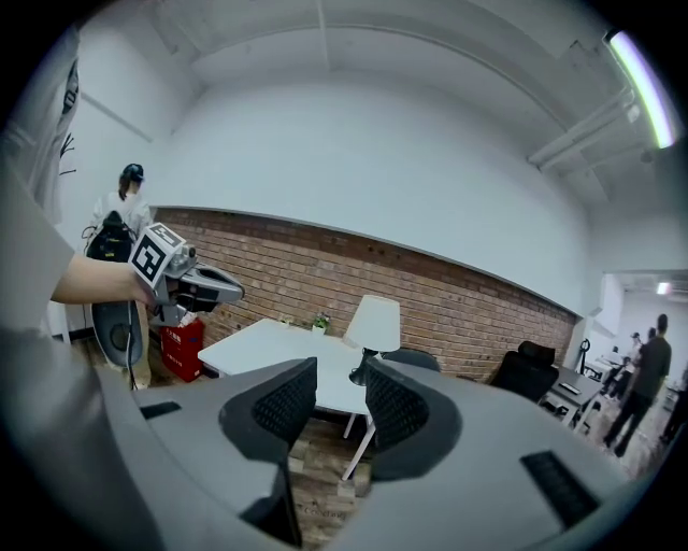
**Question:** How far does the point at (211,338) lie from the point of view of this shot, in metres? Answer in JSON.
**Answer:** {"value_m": 1.08}

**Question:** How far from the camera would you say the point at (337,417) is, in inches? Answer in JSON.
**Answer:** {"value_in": 42}

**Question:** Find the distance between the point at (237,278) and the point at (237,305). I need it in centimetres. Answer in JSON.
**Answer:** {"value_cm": 20}

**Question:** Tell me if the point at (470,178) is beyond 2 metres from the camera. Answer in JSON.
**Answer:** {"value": false}

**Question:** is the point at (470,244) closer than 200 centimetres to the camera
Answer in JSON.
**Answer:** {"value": true}

